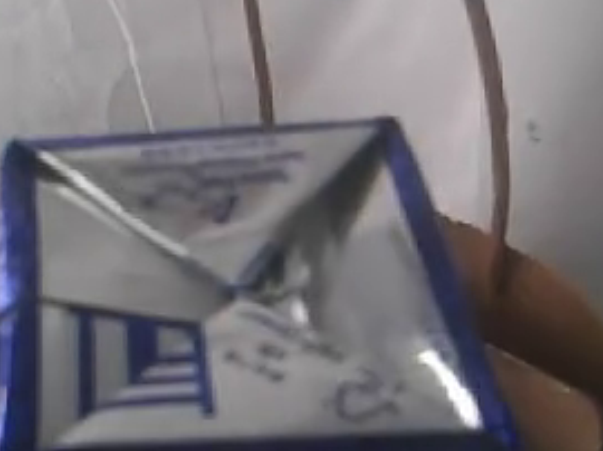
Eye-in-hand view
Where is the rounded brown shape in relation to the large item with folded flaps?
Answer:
It is next to the item, on its right side.
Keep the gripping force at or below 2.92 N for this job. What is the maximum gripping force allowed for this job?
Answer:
2.92 N
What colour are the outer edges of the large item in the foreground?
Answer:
The outer edges are blue.
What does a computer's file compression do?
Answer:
It encodes data so that a file takes up less storage space.
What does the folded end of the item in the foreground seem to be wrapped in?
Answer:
Shiny plastic film or foil
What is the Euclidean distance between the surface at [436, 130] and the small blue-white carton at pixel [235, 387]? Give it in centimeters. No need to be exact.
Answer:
Approximately 56 cm.
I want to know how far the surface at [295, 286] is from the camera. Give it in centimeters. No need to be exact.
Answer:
Approximately 9 cm.
